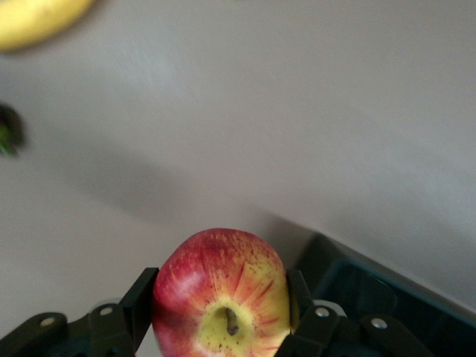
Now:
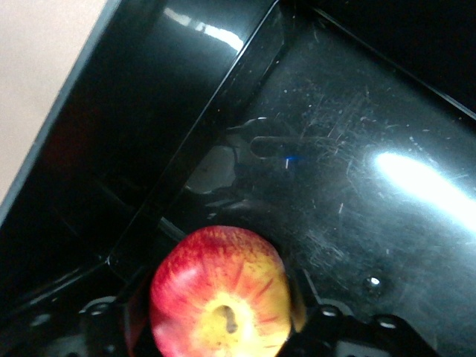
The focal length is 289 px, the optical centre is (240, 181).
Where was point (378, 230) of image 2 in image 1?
hidden
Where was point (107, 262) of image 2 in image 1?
out of view
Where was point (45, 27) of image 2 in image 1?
hidden
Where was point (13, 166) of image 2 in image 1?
hidden
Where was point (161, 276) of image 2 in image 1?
moved
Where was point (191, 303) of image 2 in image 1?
moved
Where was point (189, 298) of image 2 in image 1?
moved
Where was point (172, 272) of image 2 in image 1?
moved
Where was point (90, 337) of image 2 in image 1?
on the gripper
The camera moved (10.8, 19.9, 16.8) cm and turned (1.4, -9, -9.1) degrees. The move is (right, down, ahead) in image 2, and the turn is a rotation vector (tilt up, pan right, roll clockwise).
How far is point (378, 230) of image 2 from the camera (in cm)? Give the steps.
Same point in image 1: hidden, so can't triangulate
Estimated depth: about 17.1 cm
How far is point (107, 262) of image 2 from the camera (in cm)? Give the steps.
Same point in image 1: out of view, so can't triangulate
Estimated depth: about 20.7 cm
